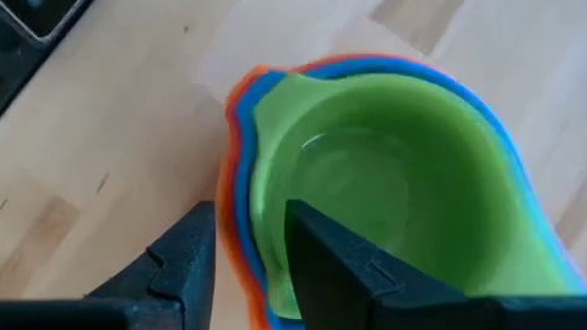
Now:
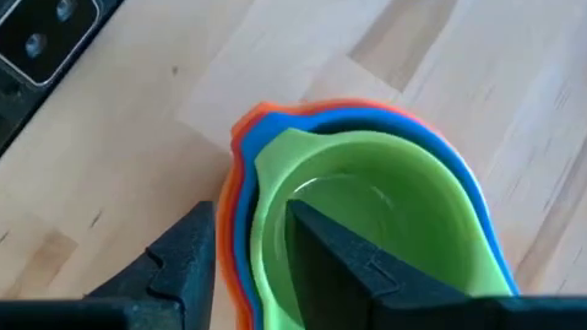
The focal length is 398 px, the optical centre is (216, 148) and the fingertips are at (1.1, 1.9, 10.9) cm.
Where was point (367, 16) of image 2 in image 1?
out of view
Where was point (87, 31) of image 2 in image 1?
out of view
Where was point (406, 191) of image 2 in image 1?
[426, 140]
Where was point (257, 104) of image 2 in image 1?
[256, 66]
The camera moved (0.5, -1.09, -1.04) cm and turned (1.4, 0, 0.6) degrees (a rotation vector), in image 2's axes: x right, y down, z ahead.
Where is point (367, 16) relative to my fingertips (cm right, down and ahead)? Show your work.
Same point in image 1: out of view, so can't triangulate
Depth by eye ≈ 19.1 cm
Right of the camera = (x - centre x) * depth / focal length = (367 - 216) * 19.1 / 398 = 7.2 cm
Down from the camera = (y - centre y) * depth / focal length = (16 - 148) * 19.1 / 398 = -6.3 cm
Offset = (right, down, depth) - fingertips = (7.2, -6.3, 19.1) - (1.1, 1.9, 10.9) = (6.1, -8.2, 8.2) cm
Between the fingers? no
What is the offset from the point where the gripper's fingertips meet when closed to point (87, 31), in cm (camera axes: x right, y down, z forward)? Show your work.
Same point in image 1: out of view, so can't triangulate
Depth by eye ≈ 17.1 cm
Right of the camera = (x - centre x) * depth / focal length = (87 - 216) * 17.1 / 398 = -5.5 cm
Down from the camera = (y - centre y) * depth / focal length = (31 - 148) * 17.1 / 398 = -5.0 cm
Offset = (right, down, depth) - fingertips = (-5.5, -5.0, 17.1) - (1.1, 1.9, 10.9) = (-6.6, -6.9, 6.2) cm
Between the fingers? no
